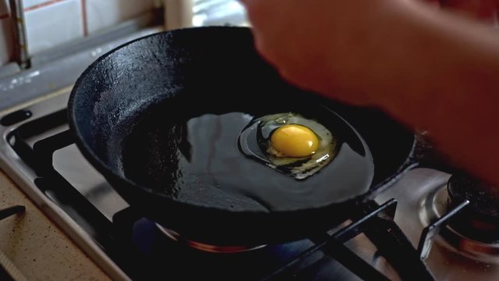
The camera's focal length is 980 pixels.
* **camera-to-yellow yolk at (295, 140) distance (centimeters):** 75
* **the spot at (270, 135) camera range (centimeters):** 76
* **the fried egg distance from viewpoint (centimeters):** 75
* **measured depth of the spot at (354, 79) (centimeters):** 50
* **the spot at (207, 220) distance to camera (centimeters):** 61
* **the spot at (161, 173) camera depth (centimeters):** 72
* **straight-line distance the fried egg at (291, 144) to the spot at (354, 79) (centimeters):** 25
